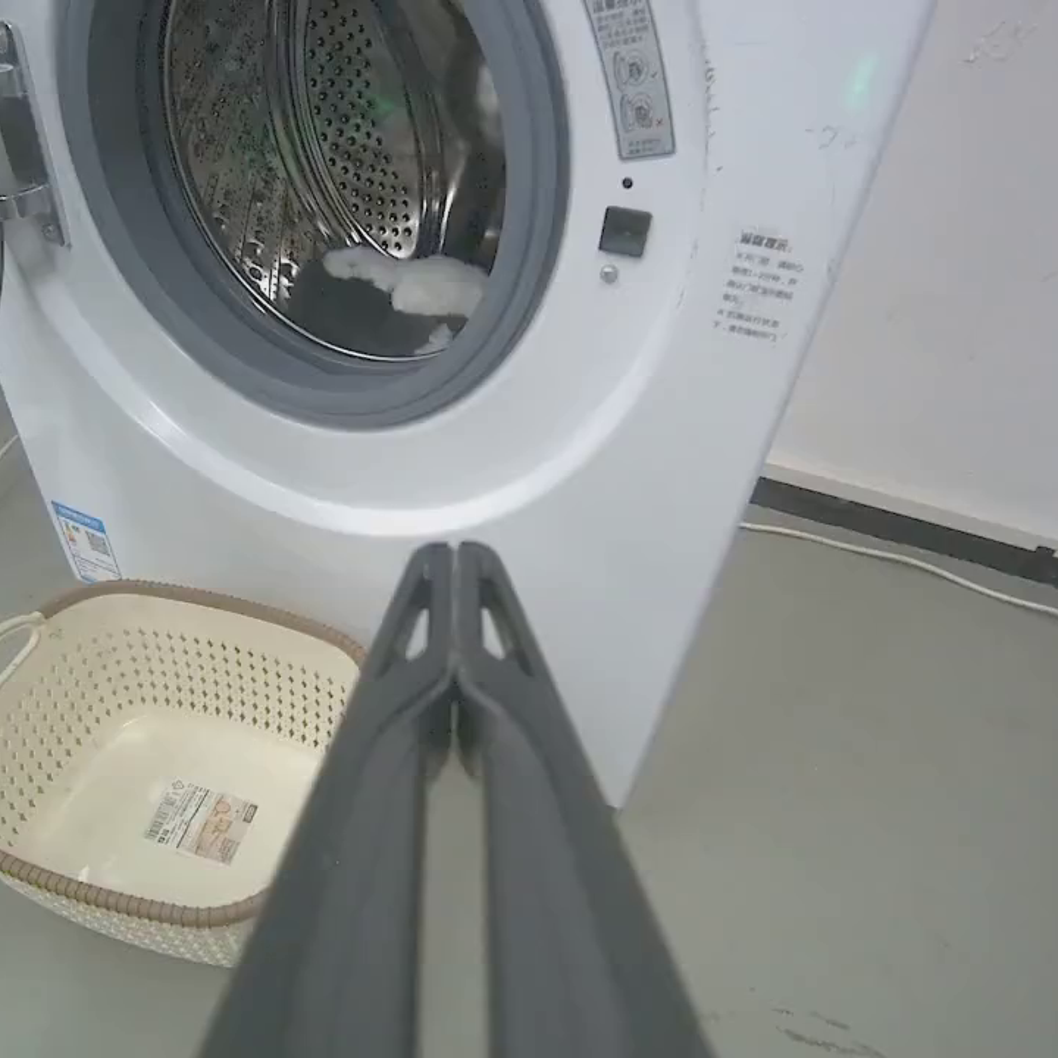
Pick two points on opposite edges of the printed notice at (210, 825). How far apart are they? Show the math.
Actual span ~ 8.2 cm
Opposite edges: (155, 806), (243, 836)
Span in pixels = sqrt((243 - 155)**2 + (836 - 806)**2) = 93 px
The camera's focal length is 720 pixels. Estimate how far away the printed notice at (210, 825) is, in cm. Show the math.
Distance from the camera = focal length * actual span / span in pixels = 720 * 8.2 / 93 = 63.5 cm
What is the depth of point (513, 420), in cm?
45.0
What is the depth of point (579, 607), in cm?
48.8
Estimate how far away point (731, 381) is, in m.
0.357
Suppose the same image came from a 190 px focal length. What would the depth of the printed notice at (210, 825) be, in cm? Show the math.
Distance from the camera = focal length * actual span / span in pixels = 190 * 8.2 / 93 = 16.8 cm
